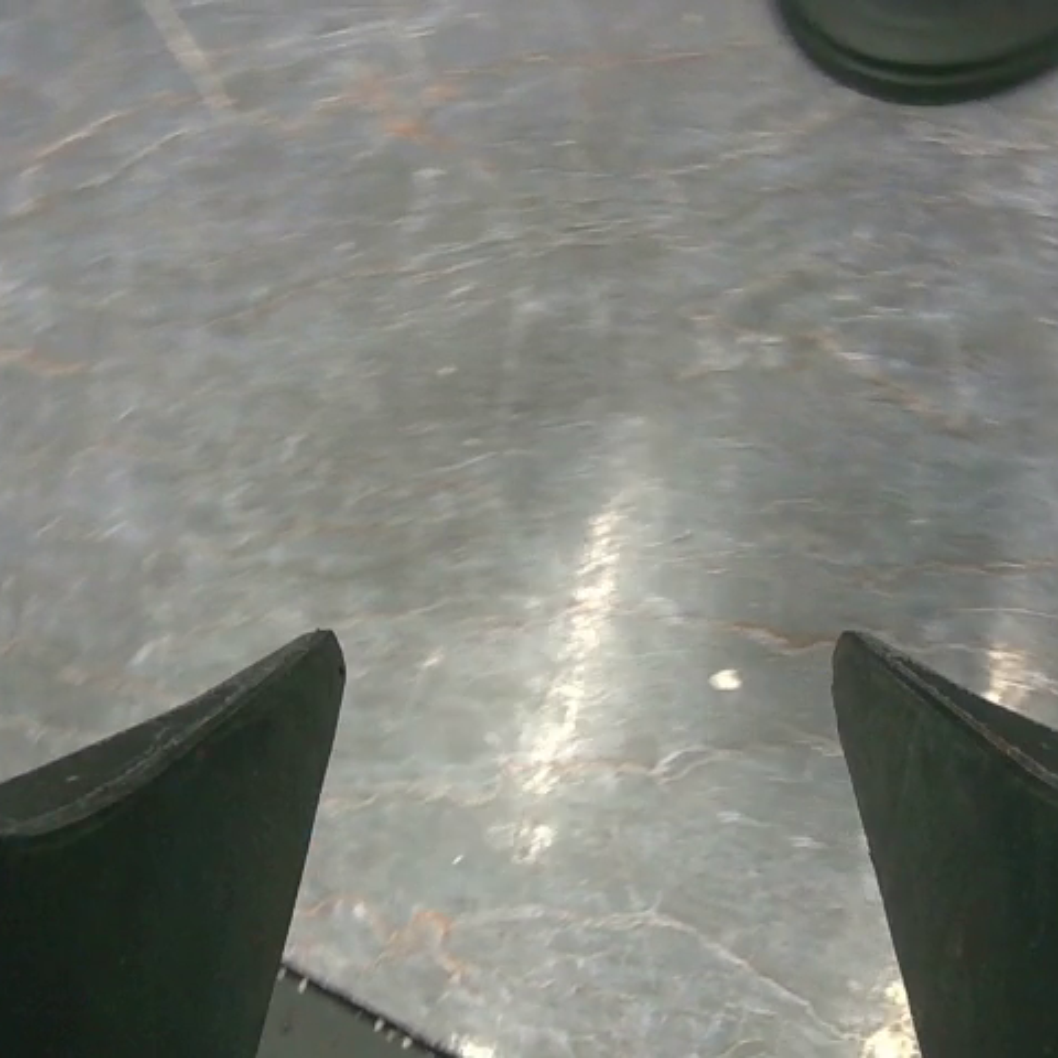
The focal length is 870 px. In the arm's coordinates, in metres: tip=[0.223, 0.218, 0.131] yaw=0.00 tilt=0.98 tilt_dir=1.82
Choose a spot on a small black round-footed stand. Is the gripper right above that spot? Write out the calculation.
Small black round-footed stand: pixel (926, 54)
Where the gripper would land: (723, 623)
Offset right in the picture ≈ 0.062 m
Offset up in the picture ≈ 0.153 m
Picture right, in the arm's axes = (cos(yaw), sin(yaw)) = (cos(0.00), sin(0.00)) = (1.000, 0.000)
Picture up, in the arm's axes = (-sin(yaw), cos(yaw)) = (0.000, 1.000)
Move = offset right × picture right + offset up × picture up = 0.062 × (1.000, 0.000) + 0.153 × (0.000, 1.000) = (0.062, 0.153) m
Target = tip + move = (0.223, 0.218) + (0.062, 0.153) = (0.285, 0.371) m
Length of the move = √(0.062² + 0.153²) = 0.165 m
Lined up (within 0.02 m)? 0.165 ≥ 0.02, so no
